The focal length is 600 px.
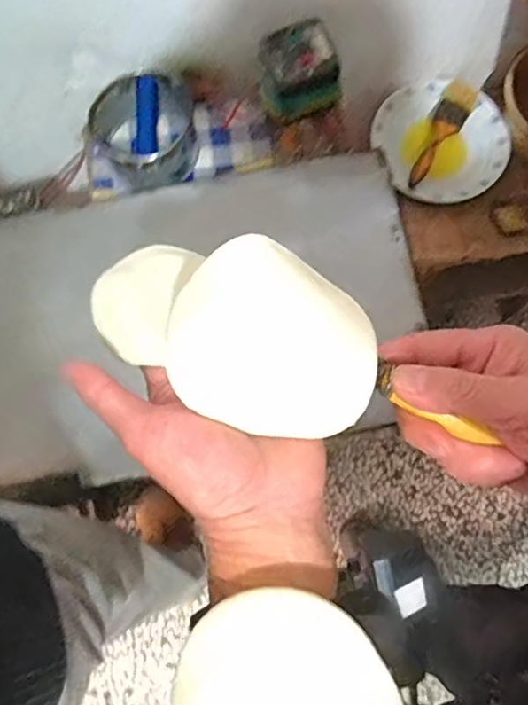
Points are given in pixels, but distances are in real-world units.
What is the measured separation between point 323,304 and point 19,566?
31.7 cm

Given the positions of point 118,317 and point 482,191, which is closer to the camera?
point 118,317

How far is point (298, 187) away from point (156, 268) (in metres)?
0.415

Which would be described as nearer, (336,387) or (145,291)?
(336,387)

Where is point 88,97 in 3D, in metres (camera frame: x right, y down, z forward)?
(-0.237, -0.342, 0.810)

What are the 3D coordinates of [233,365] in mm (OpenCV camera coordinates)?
(-16, 7, 306)

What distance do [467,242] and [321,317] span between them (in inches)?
26.20

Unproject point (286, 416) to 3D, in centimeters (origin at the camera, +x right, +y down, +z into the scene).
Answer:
(1.2, 3.3, 30.5)

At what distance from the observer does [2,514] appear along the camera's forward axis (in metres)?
0.508

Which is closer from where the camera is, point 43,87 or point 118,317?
point 118,317

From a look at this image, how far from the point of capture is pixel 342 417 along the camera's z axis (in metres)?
0.306

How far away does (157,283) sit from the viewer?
362 millimetres

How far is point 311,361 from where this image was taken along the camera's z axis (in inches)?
12.40

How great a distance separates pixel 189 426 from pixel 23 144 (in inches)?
28.44

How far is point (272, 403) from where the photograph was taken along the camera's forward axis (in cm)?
30.5

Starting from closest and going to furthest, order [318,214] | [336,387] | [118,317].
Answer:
[336,387] → [118,317] → [318,214]

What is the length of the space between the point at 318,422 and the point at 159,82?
61.2 cm

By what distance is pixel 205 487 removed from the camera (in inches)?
10.74

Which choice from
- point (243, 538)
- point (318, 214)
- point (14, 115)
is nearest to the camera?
point (243, 538)

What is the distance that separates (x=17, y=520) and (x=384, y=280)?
1.641ft

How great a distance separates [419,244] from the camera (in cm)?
91.6

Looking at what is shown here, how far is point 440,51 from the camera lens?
2.967 ft

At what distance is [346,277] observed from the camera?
0.766m
